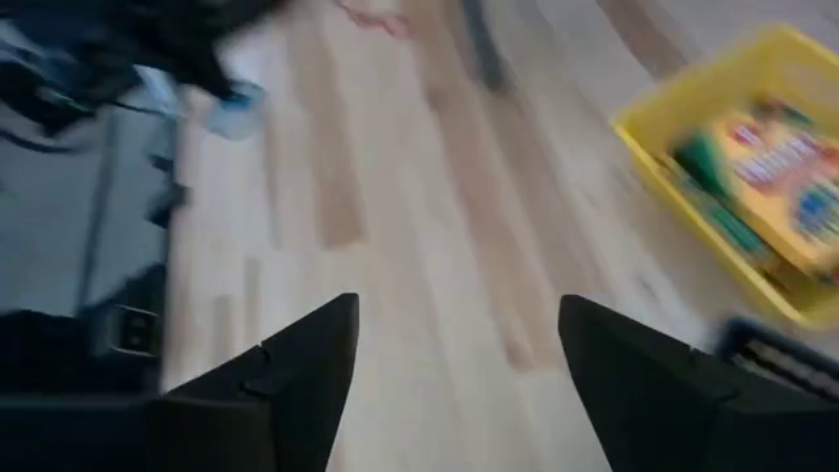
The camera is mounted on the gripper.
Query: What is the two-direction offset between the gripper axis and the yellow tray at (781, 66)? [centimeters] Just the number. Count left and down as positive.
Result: (-21.4, -6.4)
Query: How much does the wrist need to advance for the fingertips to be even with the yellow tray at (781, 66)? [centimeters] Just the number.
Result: 18.7
